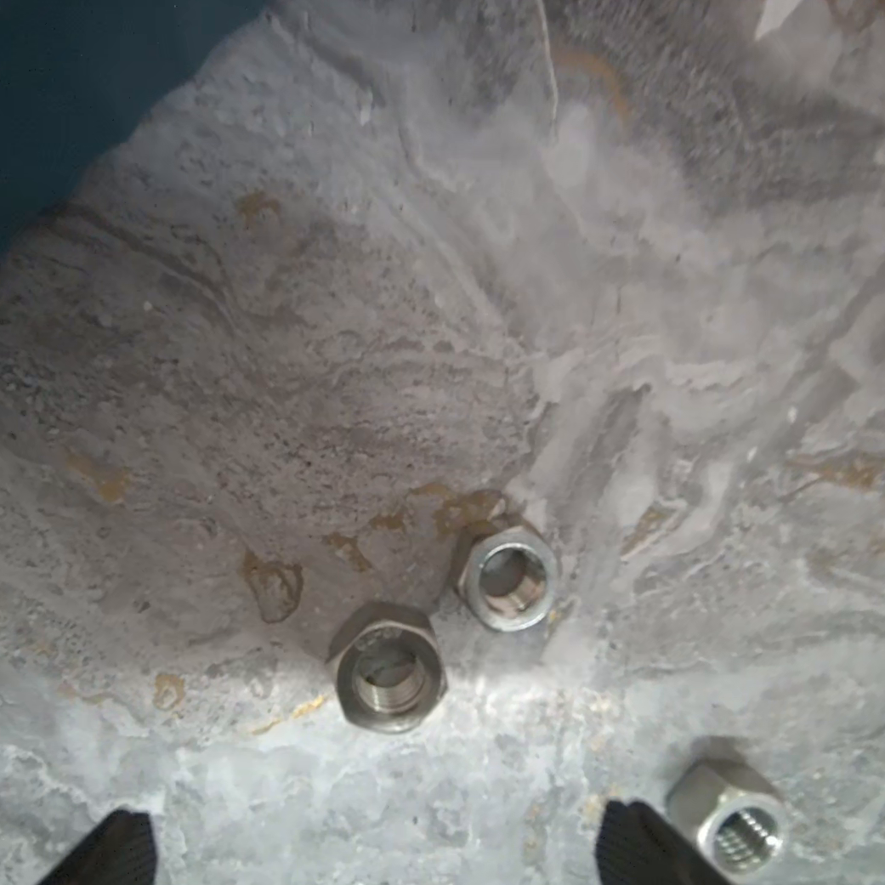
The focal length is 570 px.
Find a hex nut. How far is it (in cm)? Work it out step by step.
Pixel: (507, 572)
Edge pixels: (490, 521), (522, 629)
Span in pixels = √((522 − 490)² + (629 − 521)²) = 113 px
Real span ≈ 2.5 cm
Distance from the camera = focal length × real span ÷ span in pixels = 570 × 2.5 ÷ 113 = 12.6 cm
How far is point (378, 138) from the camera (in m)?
0.113
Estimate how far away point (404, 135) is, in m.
0.114
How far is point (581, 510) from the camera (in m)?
0.130
